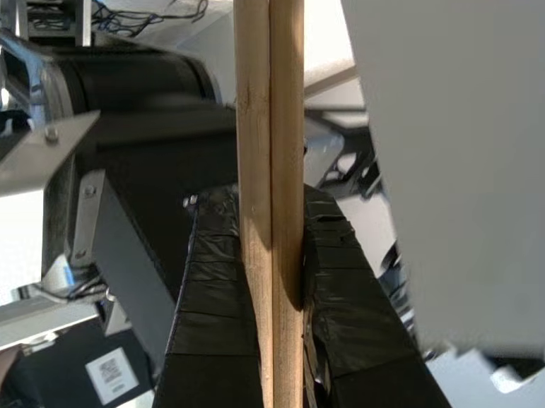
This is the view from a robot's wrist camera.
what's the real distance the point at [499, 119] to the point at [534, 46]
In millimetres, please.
approximately 22 mm
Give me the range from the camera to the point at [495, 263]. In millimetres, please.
approximately 156 mm
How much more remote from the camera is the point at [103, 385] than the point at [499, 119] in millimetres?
approximately 773 mm
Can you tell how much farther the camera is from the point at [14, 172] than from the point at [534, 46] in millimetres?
approximately 161 mm
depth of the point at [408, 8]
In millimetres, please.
approximately 163 mm
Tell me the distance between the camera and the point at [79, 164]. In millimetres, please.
approximately 336 mm
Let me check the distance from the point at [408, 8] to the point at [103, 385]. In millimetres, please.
approximately 977 mm
